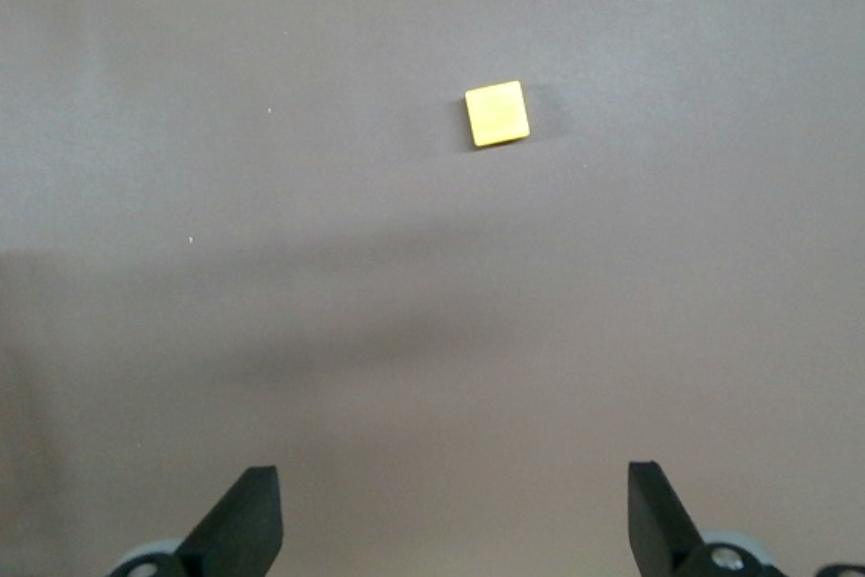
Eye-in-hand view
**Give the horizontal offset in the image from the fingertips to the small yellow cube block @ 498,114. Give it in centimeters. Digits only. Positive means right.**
1.8

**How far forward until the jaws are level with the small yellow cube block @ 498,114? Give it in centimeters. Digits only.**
38.4

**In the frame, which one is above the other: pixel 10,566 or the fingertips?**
the fingertips

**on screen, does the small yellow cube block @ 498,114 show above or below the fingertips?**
above

